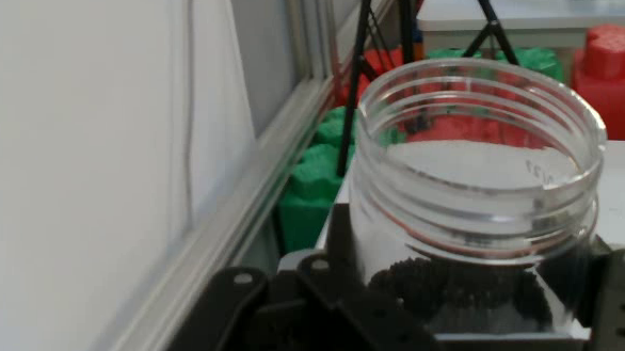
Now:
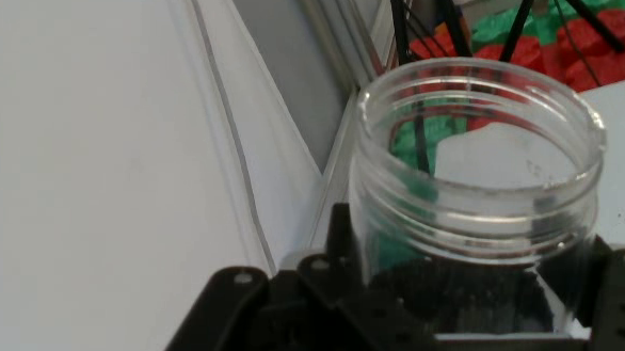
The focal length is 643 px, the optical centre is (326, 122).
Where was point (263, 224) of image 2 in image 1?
[193, 166]
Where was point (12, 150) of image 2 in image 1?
[6, 35]
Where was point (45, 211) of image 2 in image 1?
[18, 93]
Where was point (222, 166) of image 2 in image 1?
[172, 105]
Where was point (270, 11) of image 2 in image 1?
out of view
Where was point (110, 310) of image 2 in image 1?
[46, 192]
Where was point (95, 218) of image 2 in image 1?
[56, 112]
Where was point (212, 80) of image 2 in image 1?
[186, 29]
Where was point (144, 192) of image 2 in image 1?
[101, 105]
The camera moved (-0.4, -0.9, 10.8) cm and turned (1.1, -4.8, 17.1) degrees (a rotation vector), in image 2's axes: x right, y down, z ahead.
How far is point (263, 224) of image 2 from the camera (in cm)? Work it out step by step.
Same point in image 1: (193, 166)
Lens distortion: small
With the camera's turn undone = (193, 166) rotated by (-1.1, 4.8, -17.1) degrees = (268, 206)
Disparity in y = 206 - 224 = -18 px
Pixels from centre = 206 - 122 = 84 px
Depth = (focal length * move down - pixels from centre * move ahead) / disparity = (643 * (-0.9) - 84 * 10.8) / (-18) = (-578.7 - 907.2) / (-18) = -1485.9 / (-18) = 82.6 cm
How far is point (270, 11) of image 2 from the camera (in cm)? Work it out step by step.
Same point in image 1: out of view, so can't triangulate
Depth: about 101.8 cm
